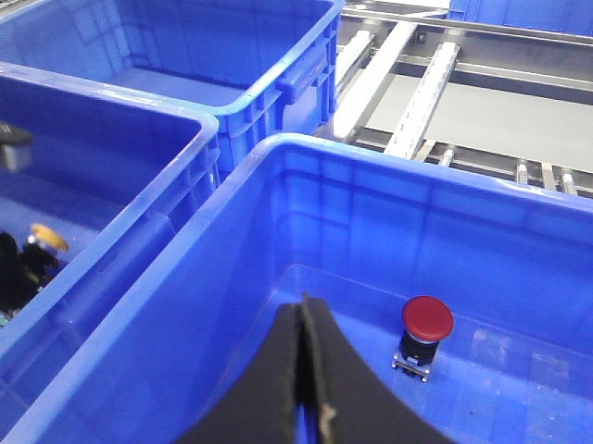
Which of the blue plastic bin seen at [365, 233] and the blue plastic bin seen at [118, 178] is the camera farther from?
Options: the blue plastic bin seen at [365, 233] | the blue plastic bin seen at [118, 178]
the blue plastic bin seen at [118, 178]
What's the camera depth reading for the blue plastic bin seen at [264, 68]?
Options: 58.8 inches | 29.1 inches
29.1 inches
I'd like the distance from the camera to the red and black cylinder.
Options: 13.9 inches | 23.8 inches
13.9 inches
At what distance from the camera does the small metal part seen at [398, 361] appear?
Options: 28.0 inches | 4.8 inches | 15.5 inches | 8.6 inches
15.5 inches
